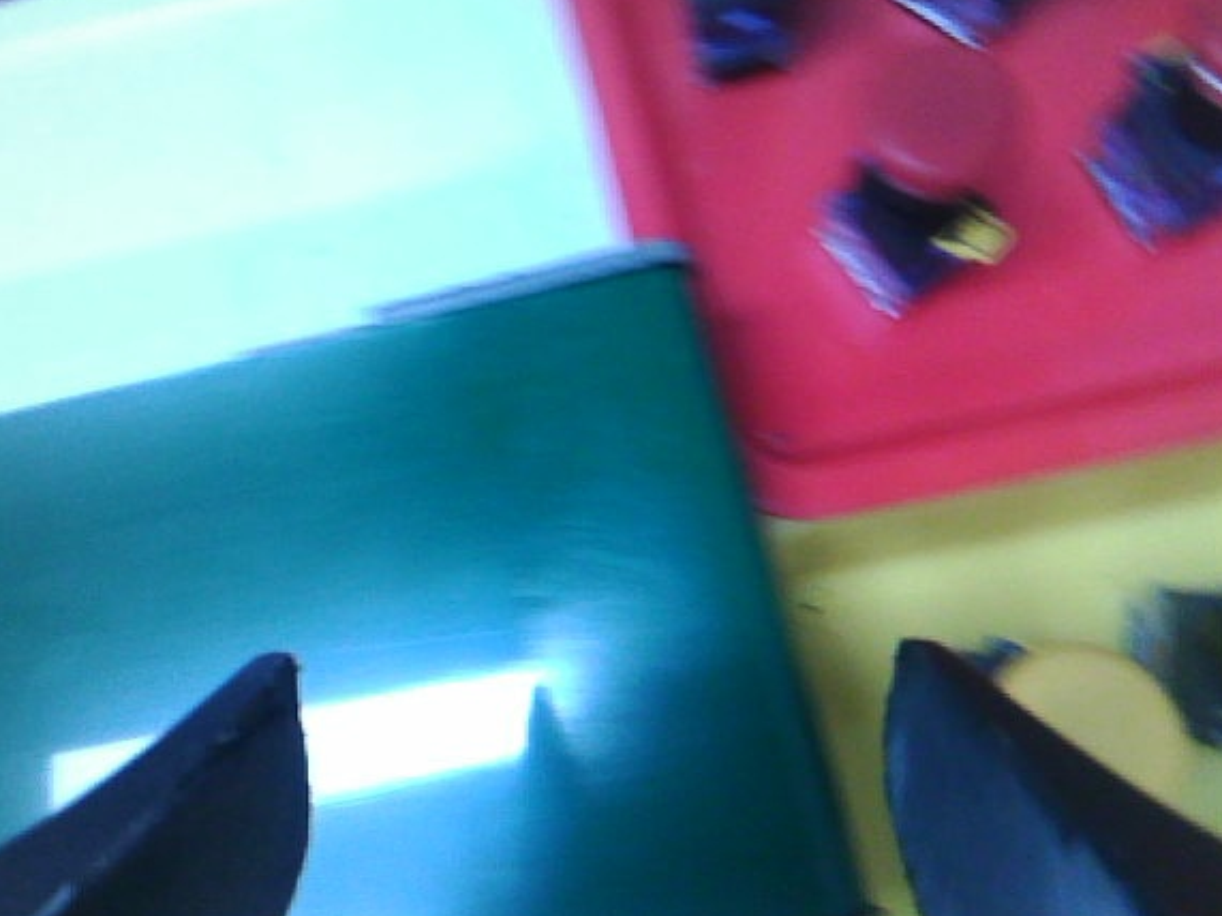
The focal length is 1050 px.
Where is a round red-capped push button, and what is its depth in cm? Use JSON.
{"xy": [944, 105], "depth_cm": 24.8}
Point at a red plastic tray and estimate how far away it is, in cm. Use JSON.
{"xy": [1096, 347], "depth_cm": 30.9}
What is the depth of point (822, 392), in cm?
31.2
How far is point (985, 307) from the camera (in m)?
0.314
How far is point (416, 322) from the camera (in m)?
0.253
